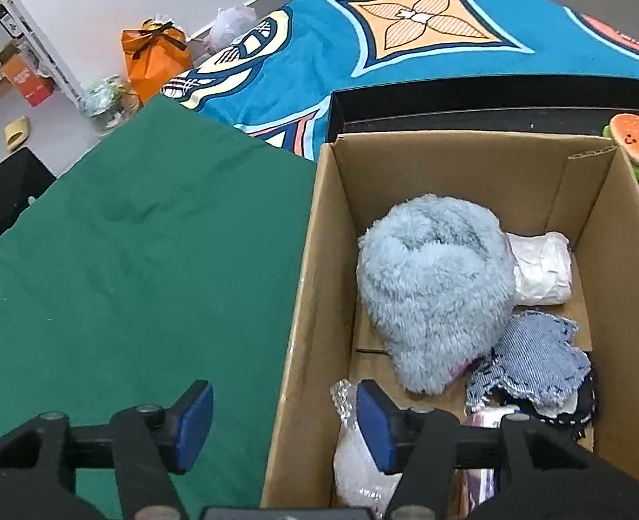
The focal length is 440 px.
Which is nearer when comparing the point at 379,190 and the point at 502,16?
the point at 379,190

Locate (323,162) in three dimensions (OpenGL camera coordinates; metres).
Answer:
(0.002, 0.047, -0.206)

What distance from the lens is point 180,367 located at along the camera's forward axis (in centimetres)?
28.4

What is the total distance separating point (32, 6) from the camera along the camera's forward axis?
903mm

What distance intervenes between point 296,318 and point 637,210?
16.1cm

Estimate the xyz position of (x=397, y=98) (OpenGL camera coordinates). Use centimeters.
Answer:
(6.6, 13.4, -34.3)

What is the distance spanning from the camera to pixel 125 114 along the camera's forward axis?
1.166 m

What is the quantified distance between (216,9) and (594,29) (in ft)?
4.257

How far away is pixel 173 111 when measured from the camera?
1.454ft

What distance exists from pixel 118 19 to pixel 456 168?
1.328 meters

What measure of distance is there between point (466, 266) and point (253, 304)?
160mm

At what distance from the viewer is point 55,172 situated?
123.6 cm

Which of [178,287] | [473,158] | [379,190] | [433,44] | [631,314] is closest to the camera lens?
[631,314]

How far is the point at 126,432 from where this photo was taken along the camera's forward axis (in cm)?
8.2

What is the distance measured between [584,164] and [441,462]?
183 millimetres

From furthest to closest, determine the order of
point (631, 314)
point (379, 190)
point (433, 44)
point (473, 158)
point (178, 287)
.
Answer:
point (433, 44)
point (178, 287)
point (379, 190)
point (473, 158)
point (631, 314)

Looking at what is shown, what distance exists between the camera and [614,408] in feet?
0.556

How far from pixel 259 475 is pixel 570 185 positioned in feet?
0.785

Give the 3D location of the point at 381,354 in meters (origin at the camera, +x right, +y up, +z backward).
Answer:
(0.036, -0.053, -0.244)

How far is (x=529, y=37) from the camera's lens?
0.381 meters

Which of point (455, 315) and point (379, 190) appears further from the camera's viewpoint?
point (379, 190)

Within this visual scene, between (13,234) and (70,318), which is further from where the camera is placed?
(13,234)

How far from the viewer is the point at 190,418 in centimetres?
10.7
